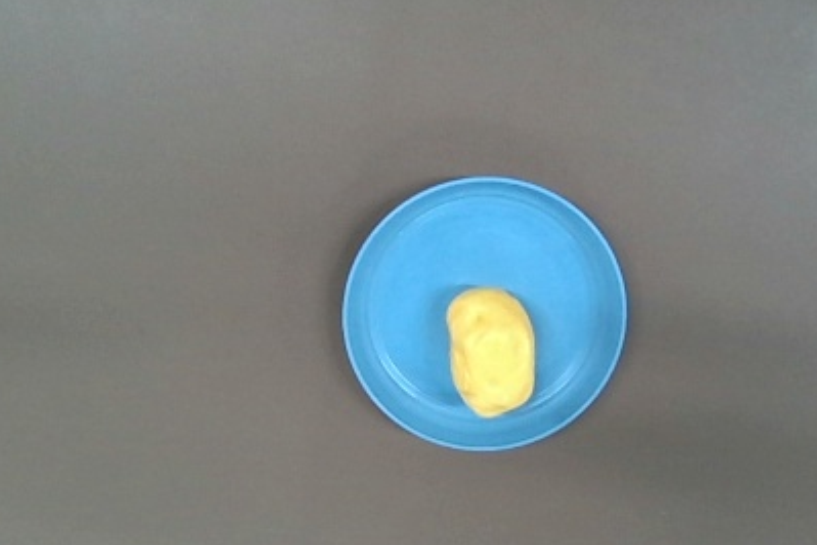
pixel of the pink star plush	Not in this picture
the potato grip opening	2.3 inches
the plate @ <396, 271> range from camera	21.9 inches
